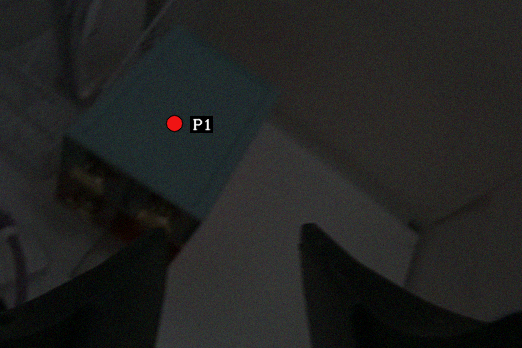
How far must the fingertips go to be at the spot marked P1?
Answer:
Around 14.2 inches
